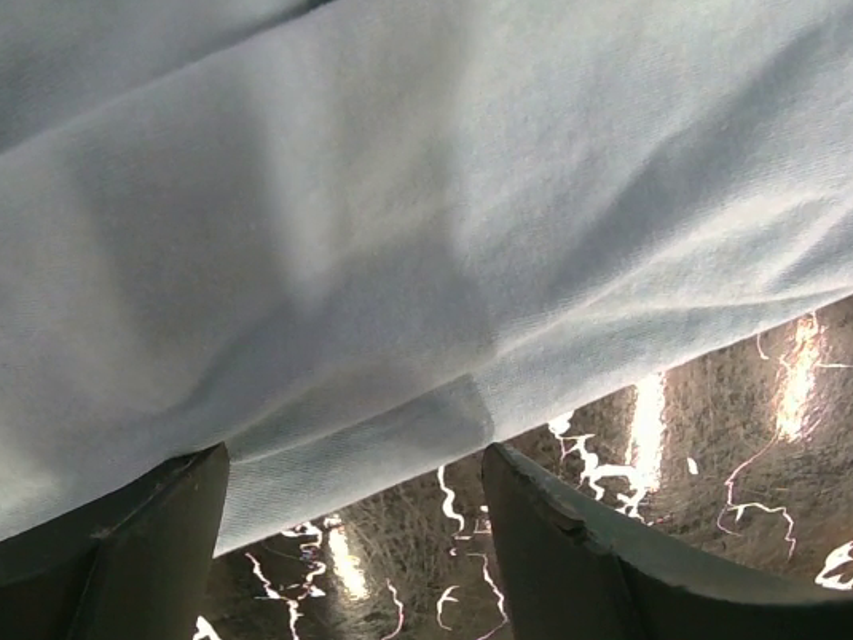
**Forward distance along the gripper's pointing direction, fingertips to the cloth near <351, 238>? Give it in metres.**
approximately 0.018 metres

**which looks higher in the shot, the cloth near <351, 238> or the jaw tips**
the cloth near <351, 238>

